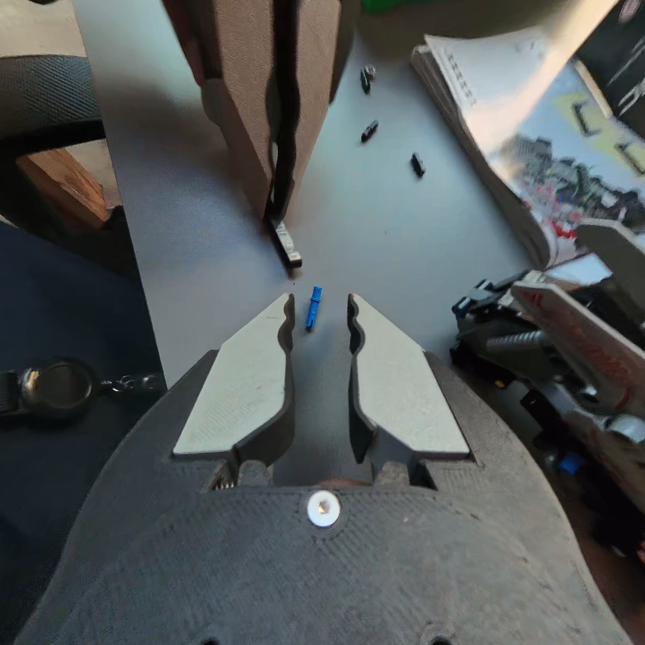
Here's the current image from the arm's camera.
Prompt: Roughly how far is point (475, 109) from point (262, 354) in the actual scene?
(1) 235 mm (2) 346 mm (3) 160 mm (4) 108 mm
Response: (1) 235 mm

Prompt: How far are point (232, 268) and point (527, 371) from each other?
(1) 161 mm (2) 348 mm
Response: (1) 161 mm

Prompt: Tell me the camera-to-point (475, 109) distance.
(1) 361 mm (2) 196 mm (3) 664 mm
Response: (2) 196 mm

